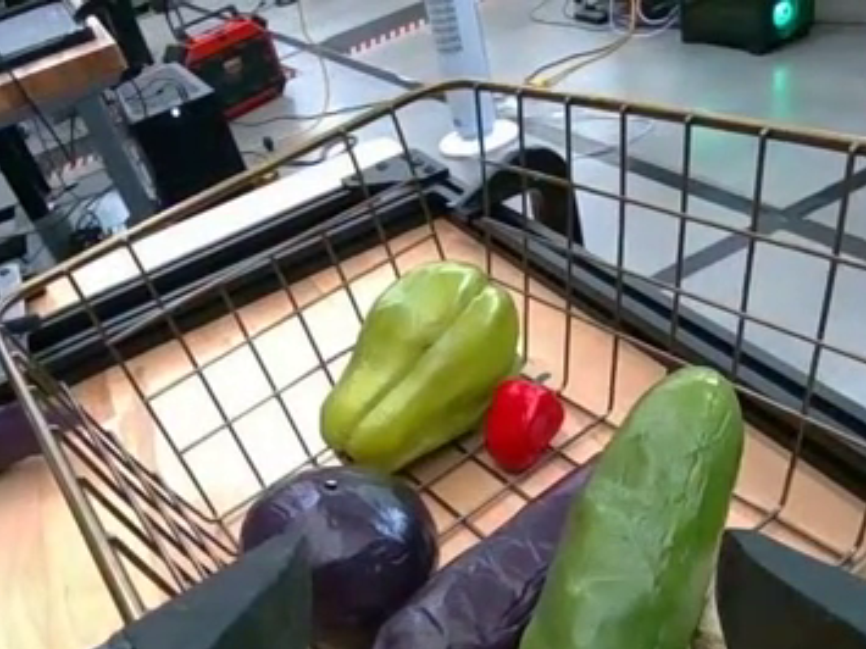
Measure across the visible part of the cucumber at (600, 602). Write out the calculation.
Real span ≈ 4.2 cm
Edges: (544, 584), (695, 634)
Span in pixels = √((695 - 544)² + (634 - 584)²) = 159 px
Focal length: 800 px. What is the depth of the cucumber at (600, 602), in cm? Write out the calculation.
Distance from the camera = focal length × real span / span in pixels = 800 × 4.2 / 159 = 21.1 cm
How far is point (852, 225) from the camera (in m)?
1.954
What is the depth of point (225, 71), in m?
3.919
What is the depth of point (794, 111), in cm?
271.9
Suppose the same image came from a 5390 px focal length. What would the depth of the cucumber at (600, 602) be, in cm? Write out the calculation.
Distance from the camera = focal length × real span / span in pixels = 5390 × 4.2 / 159 = 142.4 cm
